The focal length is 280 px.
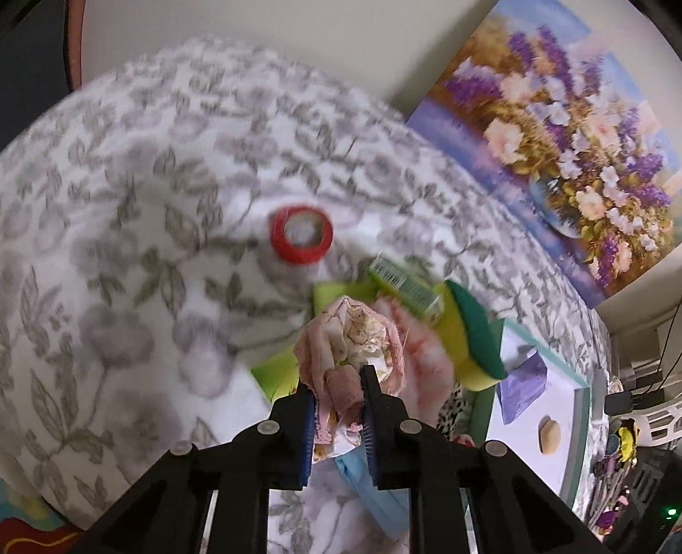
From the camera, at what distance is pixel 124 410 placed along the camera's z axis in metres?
0.142

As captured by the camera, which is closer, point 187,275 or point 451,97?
point 187,275

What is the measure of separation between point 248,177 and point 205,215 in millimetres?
65

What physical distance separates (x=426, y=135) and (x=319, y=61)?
262 millimetres

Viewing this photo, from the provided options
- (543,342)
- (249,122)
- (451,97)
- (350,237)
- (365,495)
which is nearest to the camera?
(365,495)

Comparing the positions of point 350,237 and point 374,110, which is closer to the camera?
point 350,237

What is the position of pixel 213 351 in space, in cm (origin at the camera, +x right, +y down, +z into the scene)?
(-9.4, 5.3, 18.9)

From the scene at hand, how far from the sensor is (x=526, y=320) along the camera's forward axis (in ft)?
1.136

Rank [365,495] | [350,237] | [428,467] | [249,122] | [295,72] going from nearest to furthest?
[428,467] → [365,495] → [350,237] → [249,122] → [295,72]

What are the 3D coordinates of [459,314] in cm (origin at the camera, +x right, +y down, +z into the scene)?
(10.1, 3.1, 22.5)

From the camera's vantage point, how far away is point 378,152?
1.207ft

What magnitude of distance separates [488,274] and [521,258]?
0.397 feet

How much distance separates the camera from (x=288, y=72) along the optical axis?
0.401 m

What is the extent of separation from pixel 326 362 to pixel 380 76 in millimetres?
540

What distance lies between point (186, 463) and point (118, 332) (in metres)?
0.168

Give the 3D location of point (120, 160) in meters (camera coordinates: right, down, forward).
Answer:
(-0.239, -0.136, 0.220)

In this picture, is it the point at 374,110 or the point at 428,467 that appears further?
the point at 374,110

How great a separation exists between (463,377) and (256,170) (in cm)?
27.8

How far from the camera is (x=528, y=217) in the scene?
44.9 cm

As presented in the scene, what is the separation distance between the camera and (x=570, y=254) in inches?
17.48

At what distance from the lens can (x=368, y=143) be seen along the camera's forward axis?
37.0 cm

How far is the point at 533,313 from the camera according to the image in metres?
0.363

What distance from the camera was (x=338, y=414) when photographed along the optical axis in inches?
4.16
